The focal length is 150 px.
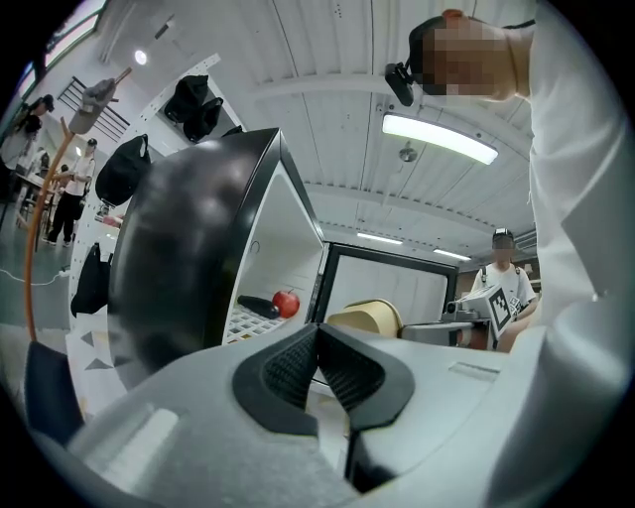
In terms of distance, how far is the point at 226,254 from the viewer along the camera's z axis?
0.327 ft

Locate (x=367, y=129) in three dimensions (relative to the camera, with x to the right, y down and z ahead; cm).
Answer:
(62.3, -151.8, 149.2)

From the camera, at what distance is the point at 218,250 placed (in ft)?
0.32

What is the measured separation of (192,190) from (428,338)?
12.33 inches

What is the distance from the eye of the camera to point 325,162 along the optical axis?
2.30 m

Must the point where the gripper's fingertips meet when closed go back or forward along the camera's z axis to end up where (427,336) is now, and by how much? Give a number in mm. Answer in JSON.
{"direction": "forward", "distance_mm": 36}

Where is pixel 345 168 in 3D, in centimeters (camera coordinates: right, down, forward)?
(48.7, -143.0, 232.6)

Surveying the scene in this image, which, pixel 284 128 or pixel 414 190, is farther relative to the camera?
pixel 414 190

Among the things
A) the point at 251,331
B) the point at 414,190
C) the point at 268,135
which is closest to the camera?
the point at 268,135

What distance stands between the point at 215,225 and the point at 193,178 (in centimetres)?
8.2

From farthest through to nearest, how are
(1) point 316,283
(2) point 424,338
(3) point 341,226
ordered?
(3) point 341,226
(1) point 316,283
(2) point 424,338

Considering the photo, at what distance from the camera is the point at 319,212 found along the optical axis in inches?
166.47

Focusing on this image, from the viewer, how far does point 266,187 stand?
0.413 feet

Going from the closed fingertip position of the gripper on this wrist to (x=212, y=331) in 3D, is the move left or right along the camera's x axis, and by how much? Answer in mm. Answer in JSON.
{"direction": "left", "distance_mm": 88}

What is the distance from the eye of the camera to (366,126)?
1456 millimetres

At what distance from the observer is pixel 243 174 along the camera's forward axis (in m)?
0.11

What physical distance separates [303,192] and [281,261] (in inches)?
12.46

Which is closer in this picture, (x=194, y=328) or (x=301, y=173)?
(x=194, y=328)

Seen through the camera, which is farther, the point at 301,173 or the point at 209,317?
the point at 301,173

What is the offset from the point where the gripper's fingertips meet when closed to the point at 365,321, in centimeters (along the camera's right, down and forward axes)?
(5.2, 3.3, 6.1)

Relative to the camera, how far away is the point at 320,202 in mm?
3684

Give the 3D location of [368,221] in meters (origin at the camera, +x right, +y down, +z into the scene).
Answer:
(1.415, -0.838, 3.950)

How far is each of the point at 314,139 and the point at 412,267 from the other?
2.26 metres

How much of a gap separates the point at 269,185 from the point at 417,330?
0.24m

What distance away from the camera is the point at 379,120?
1320 mm

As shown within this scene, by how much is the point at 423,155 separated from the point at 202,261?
8.086ft

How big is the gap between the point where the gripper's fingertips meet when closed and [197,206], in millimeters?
149
